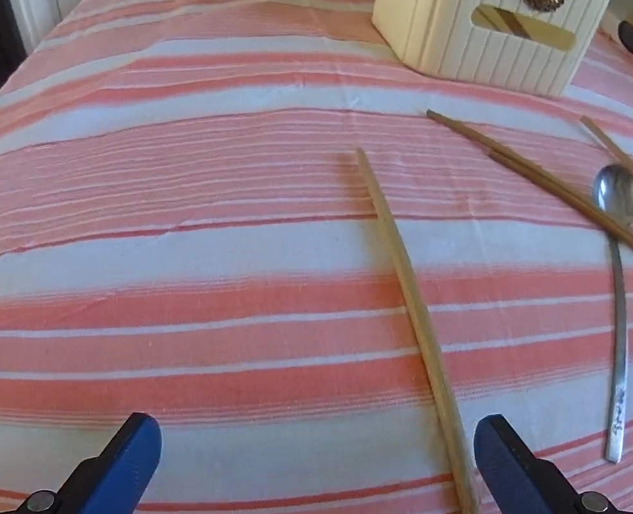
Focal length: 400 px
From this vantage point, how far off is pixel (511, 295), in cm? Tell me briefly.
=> Judging by eye, pixel (511, 295) is 15.3 centimetres from the camera.
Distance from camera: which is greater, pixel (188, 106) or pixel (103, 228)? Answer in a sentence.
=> Between pixel (188, 106) and pixel (103, 228), the greater distance from the camera belongs to pixel (188, 106).
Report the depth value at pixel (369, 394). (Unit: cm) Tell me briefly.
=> The depth at pixel (369, 394) is 12.4 centimetres.
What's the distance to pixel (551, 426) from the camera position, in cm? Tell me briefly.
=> The distance from the camera to pixel (551, 426) is 11.9 centimetres.
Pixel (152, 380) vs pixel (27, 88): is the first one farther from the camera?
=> No
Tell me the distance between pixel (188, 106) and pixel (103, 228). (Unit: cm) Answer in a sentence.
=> The real-world distance between pixel (188, 106) and pixel (103, 228) is approximately 9.4 centimetres.
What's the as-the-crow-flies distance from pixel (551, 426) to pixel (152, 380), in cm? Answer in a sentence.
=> The vector from pixel (551, 426) to pixel (152, 380) has a length of 14.6 centimetres.
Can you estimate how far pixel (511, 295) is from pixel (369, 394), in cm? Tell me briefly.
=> The distance from pixel (369, 394) to pixel (511, 295) is 7.7 centimetres.
